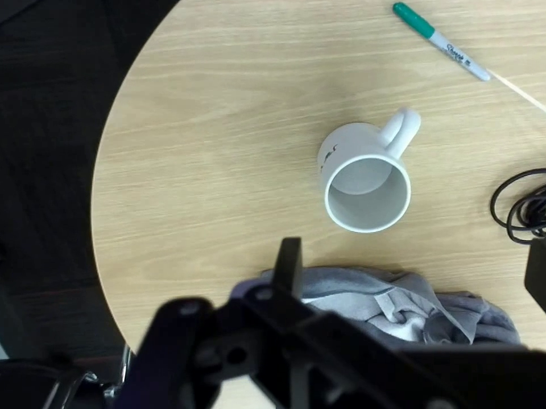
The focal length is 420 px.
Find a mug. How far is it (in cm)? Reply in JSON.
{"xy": [365, 179], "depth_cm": 52.8}
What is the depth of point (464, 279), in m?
0.613
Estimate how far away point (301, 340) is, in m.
0.090
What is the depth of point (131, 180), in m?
0.509
